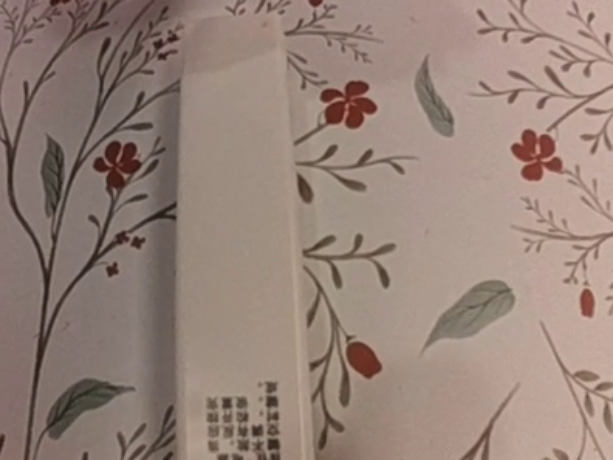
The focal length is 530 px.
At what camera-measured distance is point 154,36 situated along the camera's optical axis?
0.560 feet

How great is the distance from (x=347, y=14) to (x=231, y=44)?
0.059 metres

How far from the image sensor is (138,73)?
165 millimetres

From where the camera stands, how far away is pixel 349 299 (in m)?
0.140

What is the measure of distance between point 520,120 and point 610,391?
0.293 ft

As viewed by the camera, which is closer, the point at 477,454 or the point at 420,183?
the point at 477,454

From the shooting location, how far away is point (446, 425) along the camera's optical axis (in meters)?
0.128

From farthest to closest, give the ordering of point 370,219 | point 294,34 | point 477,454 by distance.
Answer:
point 294,34 → point 370,219 → point 477,454

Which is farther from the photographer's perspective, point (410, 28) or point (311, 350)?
point (410, 28)

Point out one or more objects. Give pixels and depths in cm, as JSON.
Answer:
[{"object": "white remote control", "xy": [237, 301], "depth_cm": 11.1}]

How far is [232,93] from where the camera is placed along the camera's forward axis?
0.130 metres

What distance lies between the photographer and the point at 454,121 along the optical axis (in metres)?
0.162

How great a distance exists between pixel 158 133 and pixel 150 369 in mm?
71

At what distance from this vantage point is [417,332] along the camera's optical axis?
0.450 ft

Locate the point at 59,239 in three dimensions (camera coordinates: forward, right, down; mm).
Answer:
(142, -72, 3)

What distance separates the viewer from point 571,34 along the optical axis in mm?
180

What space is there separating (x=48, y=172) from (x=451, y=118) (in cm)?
12.8

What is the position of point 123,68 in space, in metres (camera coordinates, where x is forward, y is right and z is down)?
(0.165, -0.061, -0.055)
